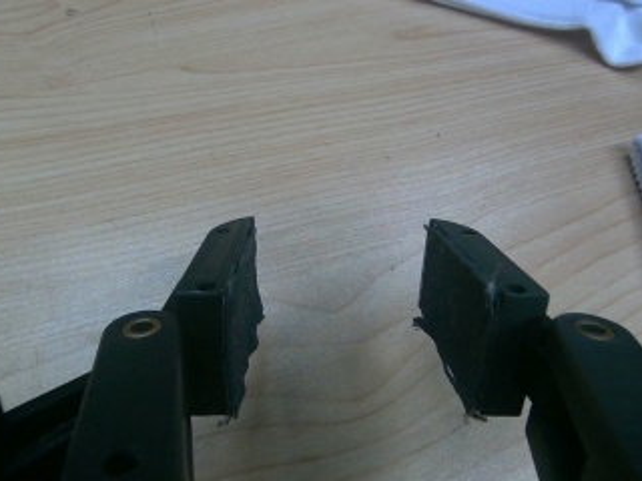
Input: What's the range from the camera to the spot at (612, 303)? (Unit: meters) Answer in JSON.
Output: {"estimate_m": 0.138}
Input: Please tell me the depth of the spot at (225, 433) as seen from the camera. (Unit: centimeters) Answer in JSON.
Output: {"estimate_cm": 10.8}
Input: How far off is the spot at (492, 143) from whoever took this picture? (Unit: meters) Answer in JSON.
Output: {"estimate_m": 0.165}
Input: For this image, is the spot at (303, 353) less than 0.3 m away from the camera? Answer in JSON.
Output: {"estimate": true}
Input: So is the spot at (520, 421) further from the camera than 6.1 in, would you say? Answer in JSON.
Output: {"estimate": false}
